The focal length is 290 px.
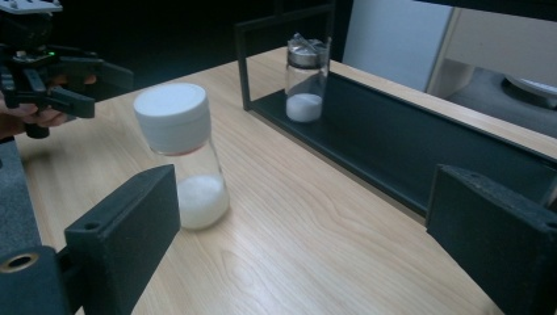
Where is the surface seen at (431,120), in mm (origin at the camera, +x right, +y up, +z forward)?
(238, 58, 442)

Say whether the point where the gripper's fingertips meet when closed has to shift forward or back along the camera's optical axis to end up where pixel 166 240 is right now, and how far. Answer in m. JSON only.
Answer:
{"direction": "back", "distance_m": 0.028}

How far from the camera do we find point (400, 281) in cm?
25.4

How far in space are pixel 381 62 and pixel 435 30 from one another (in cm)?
35.5

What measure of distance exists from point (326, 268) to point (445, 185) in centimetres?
20.0

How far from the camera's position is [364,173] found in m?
0.349

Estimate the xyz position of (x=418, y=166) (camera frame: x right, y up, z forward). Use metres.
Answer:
(0.176, -0.011, 0.358)

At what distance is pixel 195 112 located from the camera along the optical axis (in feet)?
0.750

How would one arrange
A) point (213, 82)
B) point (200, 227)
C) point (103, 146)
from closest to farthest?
point (200, 227)
point (103, 146)
point (213, 82)

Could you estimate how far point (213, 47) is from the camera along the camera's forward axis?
0.816m

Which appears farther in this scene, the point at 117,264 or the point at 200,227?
the point at 200,227

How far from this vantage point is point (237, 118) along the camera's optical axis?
0.475 m

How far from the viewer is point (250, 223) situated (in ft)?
1.002

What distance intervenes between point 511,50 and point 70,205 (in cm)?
170.6

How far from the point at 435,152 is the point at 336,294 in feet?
0.792

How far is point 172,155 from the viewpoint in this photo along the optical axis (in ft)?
0.808

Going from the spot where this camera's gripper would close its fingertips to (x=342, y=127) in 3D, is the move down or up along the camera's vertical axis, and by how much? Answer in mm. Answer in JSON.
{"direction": "up", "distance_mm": 51}

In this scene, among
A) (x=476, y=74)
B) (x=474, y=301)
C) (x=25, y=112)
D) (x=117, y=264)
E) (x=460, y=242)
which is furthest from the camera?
(x=476, y=74)

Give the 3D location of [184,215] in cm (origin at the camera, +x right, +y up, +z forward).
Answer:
(-9.5, -5.9, 29.0)

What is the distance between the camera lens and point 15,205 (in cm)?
112.9

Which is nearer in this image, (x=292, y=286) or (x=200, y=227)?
(x=292, y=286)

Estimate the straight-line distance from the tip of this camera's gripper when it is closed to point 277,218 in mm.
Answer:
208

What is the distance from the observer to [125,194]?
0.237 feet

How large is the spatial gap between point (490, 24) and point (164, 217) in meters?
1.706

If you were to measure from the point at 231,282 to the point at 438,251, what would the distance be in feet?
0.656

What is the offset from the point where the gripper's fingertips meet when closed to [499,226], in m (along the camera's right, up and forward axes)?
(0.046, -0.011, -0.042)

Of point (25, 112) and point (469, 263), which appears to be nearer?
point (469, 263)
